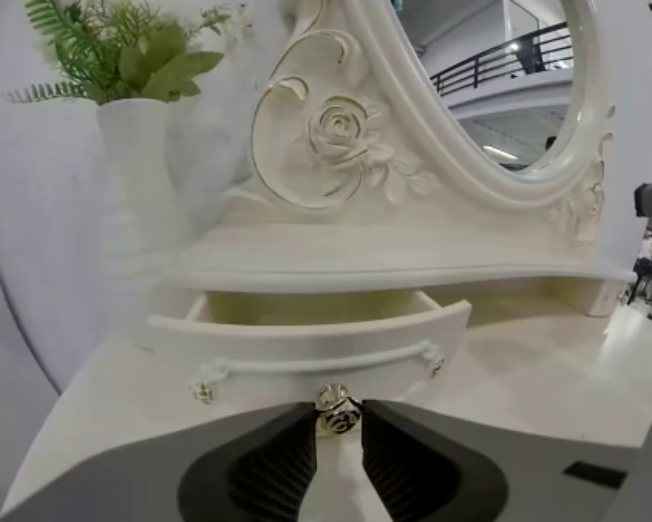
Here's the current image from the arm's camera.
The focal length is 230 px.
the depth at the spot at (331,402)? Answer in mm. approx. 99mm
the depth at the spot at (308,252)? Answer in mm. approx. 165mm
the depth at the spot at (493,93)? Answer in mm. approx. 2875mm
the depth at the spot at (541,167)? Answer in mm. approx. 297mm
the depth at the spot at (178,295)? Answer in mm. approx. 153mm
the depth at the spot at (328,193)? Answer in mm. approx. 246mm
